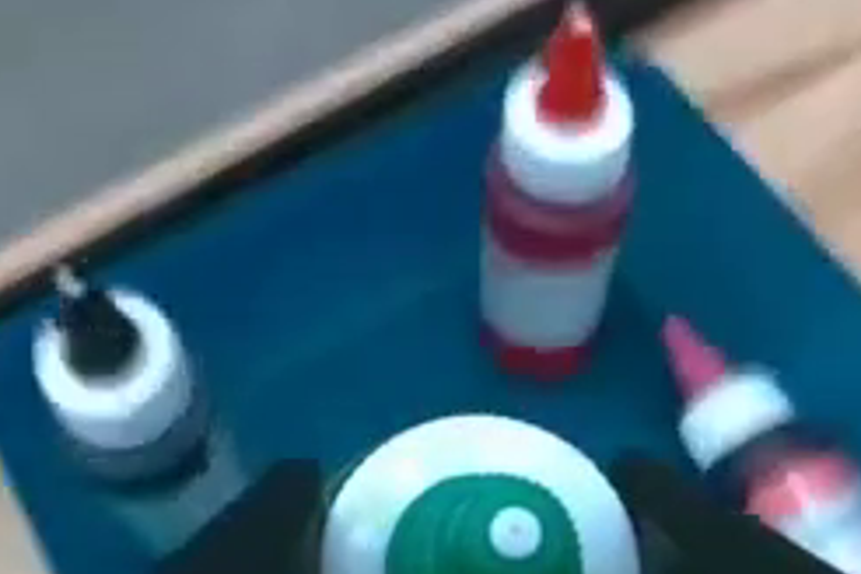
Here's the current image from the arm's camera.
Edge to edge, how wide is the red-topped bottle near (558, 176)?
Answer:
~1.3 in
